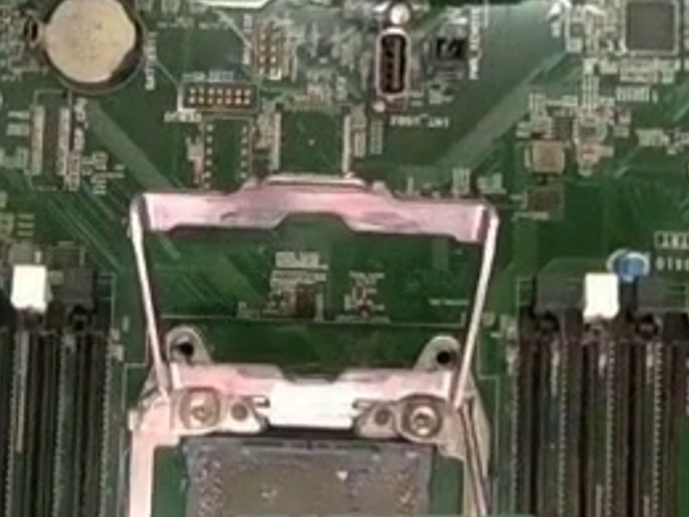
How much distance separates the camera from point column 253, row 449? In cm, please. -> 22.2 cm
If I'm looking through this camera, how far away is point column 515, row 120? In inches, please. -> 9.1 in
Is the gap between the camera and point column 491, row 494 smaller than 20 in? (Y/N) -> Y
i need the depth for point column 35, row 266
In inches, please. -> 8.2 in
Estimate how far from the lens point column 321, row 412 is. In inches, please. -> 8.7 in
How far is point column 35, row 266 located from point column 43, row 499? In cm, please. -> 5.1 cm
